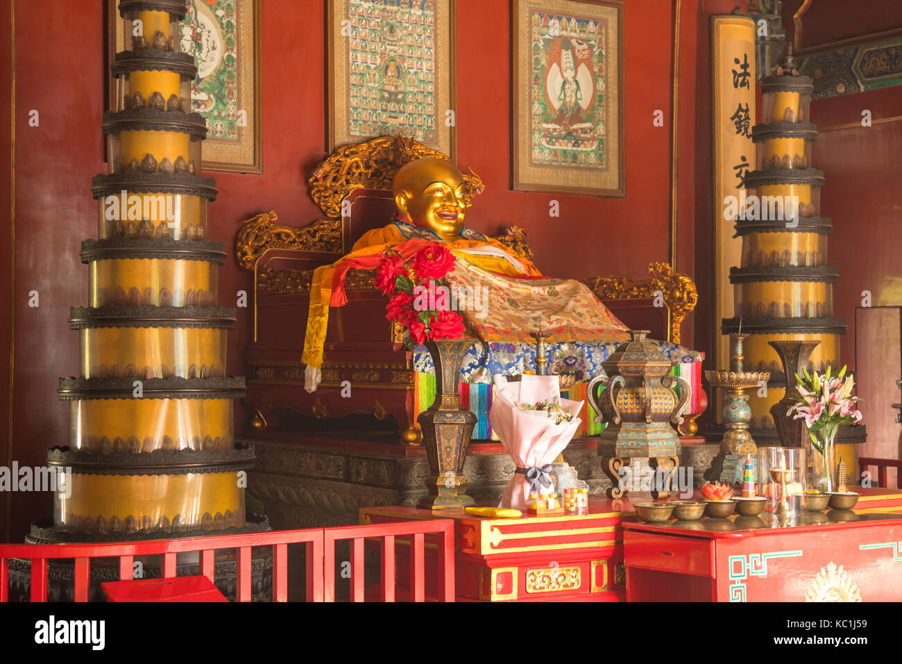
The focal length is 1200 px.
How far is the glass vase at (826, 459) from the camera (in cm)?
411.7
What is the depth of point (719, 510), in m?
3.570
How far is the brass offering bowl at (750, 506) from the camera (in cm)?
358.8
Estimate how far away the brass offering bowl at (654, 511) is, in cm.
359.2
